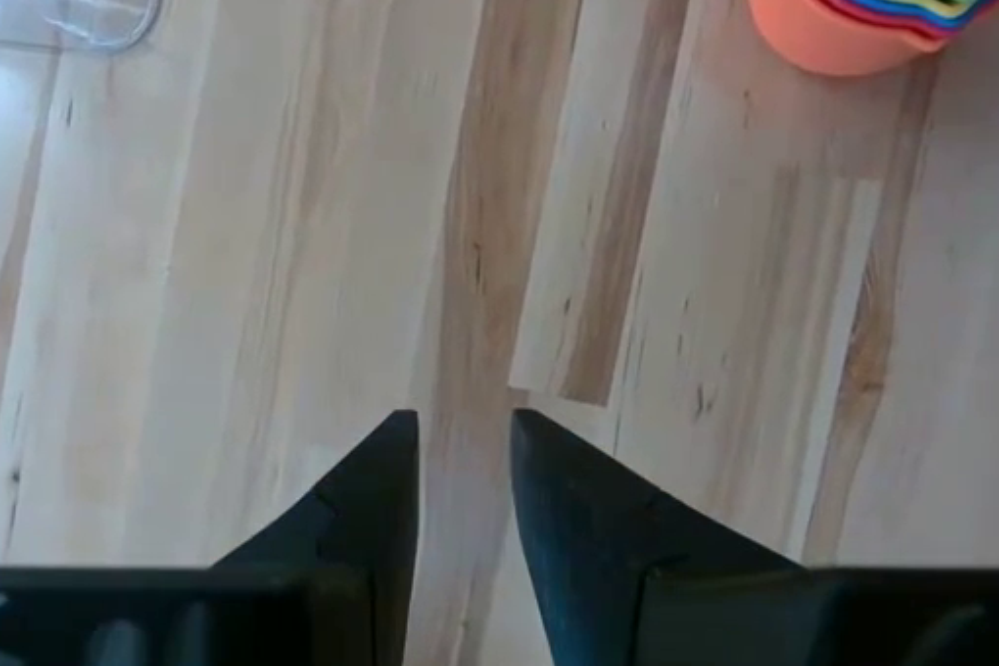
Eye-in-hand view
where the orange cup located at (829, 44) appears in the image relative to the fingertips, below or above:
above
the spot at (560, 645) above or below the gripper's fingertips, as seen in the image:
below
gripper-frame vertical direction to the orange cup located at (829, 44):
up
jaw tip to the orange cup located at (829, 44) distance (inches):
8.8
